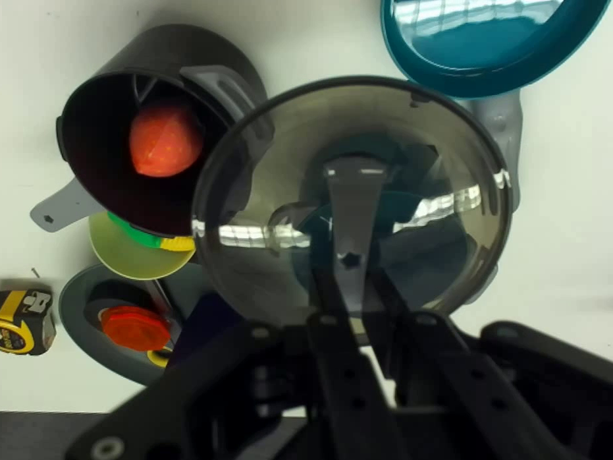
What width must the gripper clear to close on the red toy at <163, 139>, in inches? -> about 2 inches
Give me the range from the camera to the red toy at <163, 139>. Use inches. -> about 12 inches
